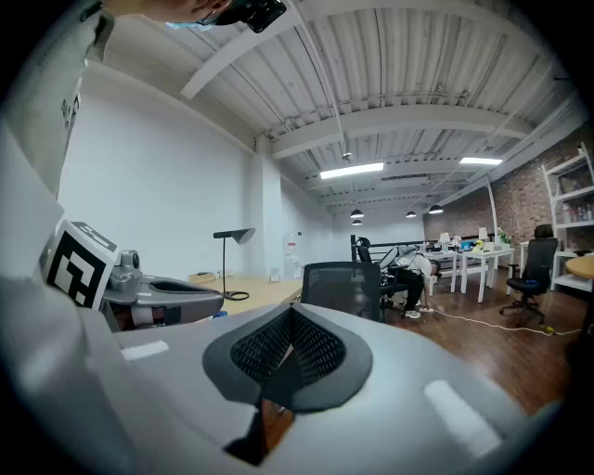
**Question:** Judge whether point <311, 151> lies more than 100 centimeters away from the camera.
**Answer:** Yes

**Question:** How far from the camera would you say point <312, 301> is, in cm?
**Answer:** 83.4 centimeters

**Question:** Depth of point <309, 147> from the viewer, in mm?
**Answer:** 2047 millimeters

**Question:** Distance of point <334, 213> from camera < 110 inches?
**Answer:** No

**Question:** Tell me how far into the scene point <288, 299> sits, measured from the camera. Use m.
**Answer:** 0.888 meters

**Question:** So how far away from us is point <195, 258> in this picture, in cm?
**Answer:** 126.8 centimeters

